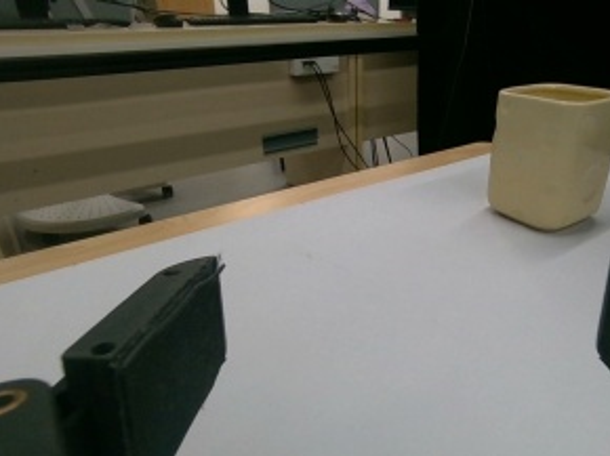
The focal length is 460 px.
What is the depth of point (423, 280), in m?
0.326
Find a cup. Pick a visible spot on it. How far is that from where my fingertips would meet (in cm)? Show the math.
Where the fingertips would meet: at (404, 278), depth ≈ 11.2 cm
Cup: at (558, 120), depth ≈ 34.4 cm
Forward = object depth - fingertip depth = 34.4 - 11.2 = 23.2 cm
Right of the fingertips ≈ 14.0 cm
Down from the fingertips ≈ -10.6 cm
Straight-line distance = √(forward² + right² + down²) = √(23.2² + 14.0² + (-10.6)²) = 29.1 cm
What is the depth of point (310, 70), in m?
1.454
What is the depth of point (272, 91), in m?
1.450
